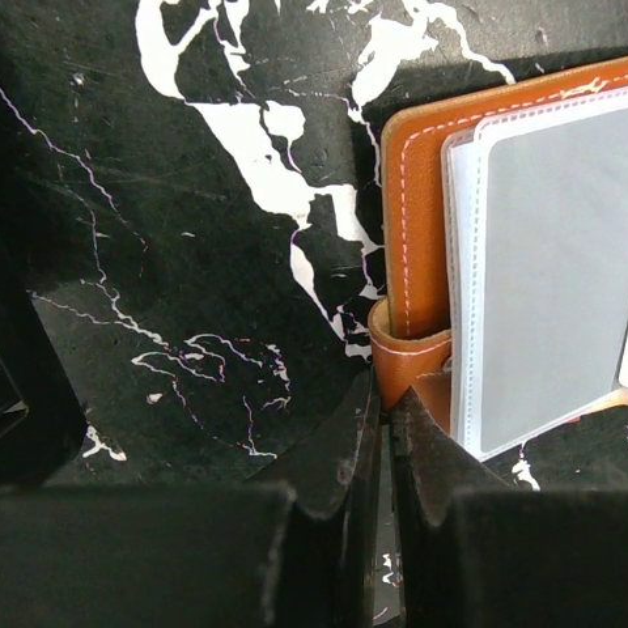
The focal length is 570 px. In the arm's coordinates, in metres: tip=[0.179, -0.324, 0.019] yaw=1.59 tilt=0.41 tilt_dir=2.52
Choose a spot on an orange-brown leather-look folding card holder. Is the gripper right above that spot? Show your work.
Orange-brown leather-look folding card holder: at (408, 319)
Spot straight below the gripper: (380, 379)
Gap right in the picture ≈ 0.002 m
Gap up in the picture ≈ 0.029 m
Picture right, in the arm's axes = (cos(yaw), sin(yaw)) = (cos(1.59), sin(1.59)) = (-0.019, 1.000)
Picture up, in the arm's axes = (-sin(yaw), cos(yaw)) = (-1.000, -0.019)
Move = gap right × picture right + gap up × picture up = 0.002 × (-0.019, 1.000) + 0.029 × (-1.000, -0.019) = (-0.029, 0.001) m
New position = tip + move = (0.179, -0.324) + (-0.029, 0.001) = (0.150, -0.323) m
Distance to move = √((-0.029)² + 0.001²) = 0.029 m
Lined up (within 0.02 m)? 0.029 ≥ 0.02, so no
